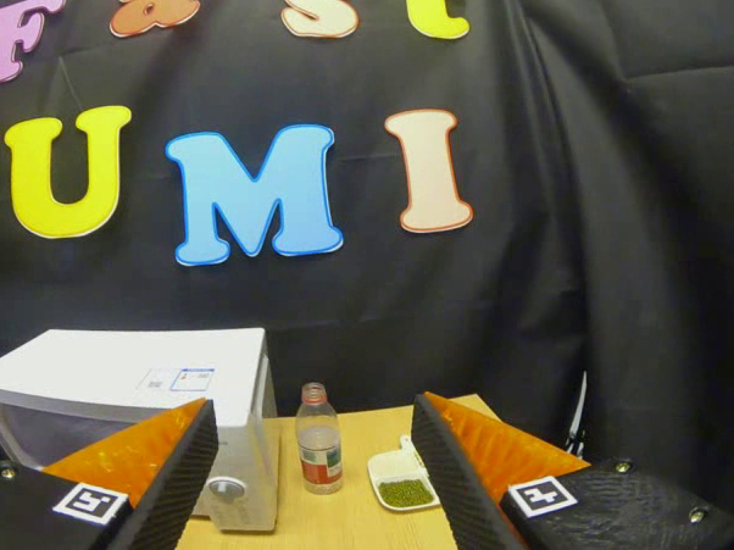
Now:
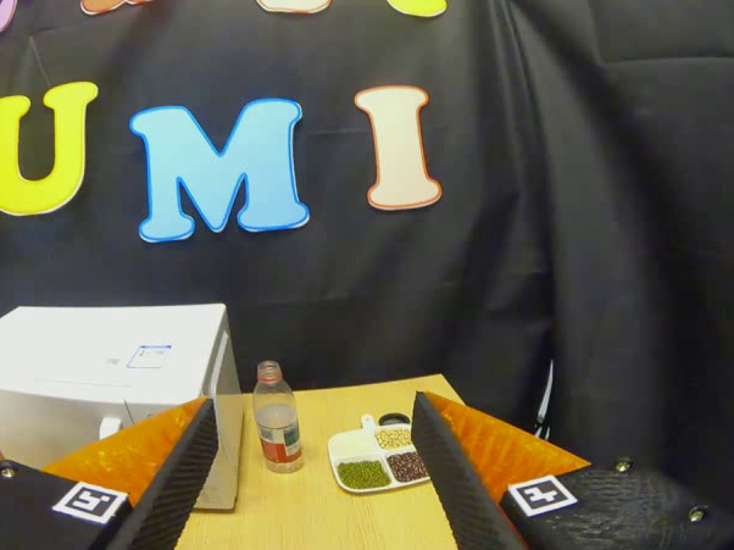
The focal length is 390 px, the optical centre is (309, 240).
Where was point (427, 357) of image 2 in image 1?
[463, 377]
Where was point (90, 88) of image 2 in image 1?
[123, 112]
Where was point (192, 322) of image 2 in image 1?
[231, 345]
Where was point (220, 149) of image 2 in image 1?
[254, 174]
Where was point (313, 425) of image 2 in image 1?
[355, 446]
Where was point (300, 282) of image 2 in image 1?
[336, 305]
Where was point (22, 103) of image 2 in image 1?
[54, 125]
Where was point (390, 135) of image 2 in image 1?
[421, 159]
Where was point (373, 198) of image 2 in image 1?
[406, 221]
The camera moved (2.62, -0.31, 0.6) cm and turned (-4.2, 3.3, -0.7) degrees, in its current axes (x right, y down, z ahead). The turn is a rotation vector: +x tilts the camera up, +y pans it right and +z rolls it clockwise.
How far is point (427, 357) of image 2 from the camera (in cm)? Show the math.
Same point in image 1: (463, 377)
Lens distortion: too large to triangulate
Depth ≈ 80.9 cm
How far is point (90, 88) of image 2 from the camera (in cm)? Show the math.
Same point in image 1: (123, 112)
Lens distortion: too large to triangulate
Depth ≈ 68.1 cm
